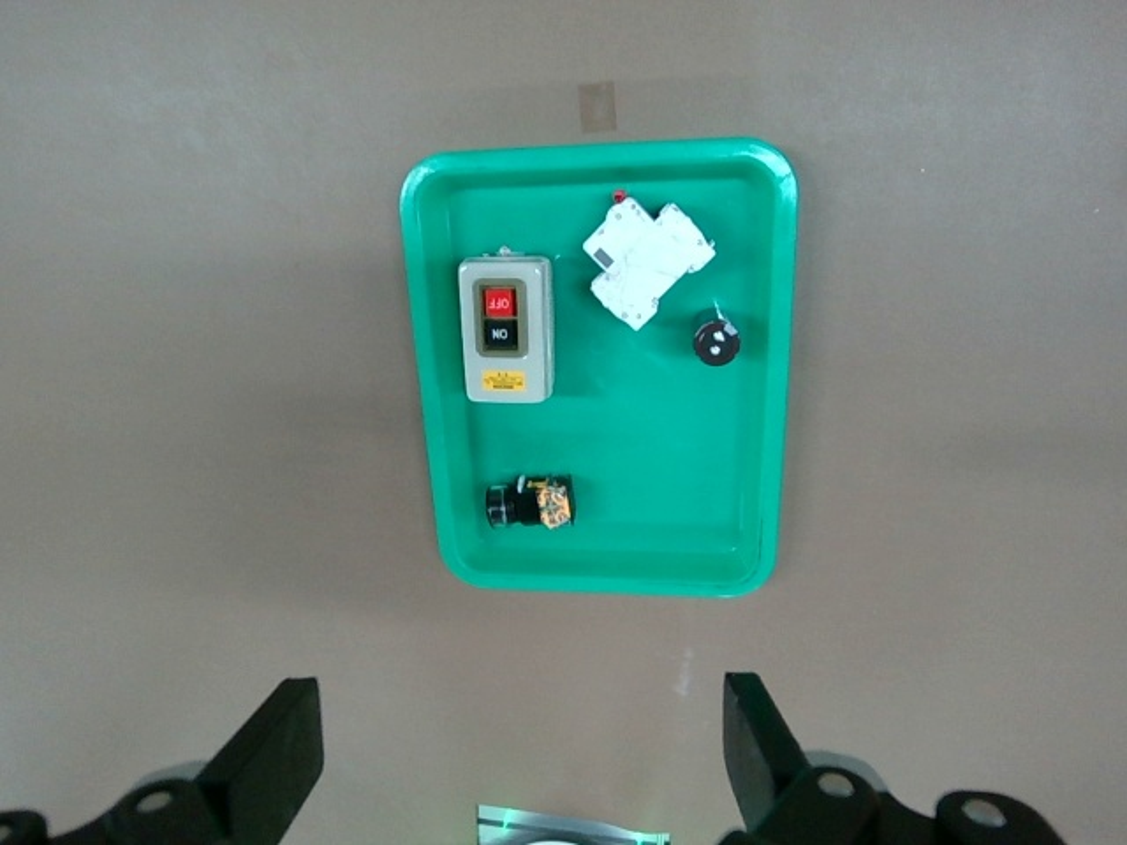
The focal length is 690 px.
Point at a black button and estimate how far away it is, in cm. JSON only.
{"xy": [499, 330], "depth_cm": 46.0}
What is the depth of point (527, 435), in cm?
54.0
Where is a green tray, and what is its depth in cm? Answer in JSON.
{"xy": [666, 440], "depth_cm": 52.5}
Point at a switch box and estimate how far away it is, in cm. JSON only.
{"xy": [502, 289], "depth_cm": 45.2}
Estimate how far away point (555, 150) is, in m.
0.445
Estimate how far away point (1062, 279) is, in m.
0.449
